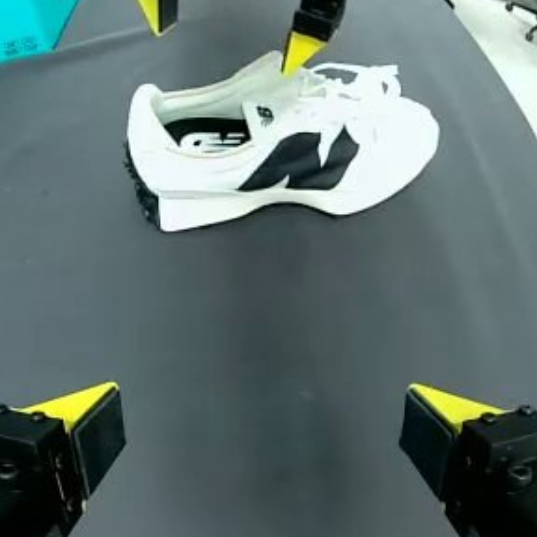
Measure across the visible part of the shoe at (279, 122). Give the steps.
True size ≈ 12.5 cm
Edges: (273, 54), (288, 203)
Apparent size = √((288 − 273)² + (203 − 54)²) = 150 px
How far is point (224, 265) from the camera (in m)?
0.323
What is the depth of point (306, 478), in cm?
25.4
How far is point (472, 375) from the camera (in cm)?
29.7
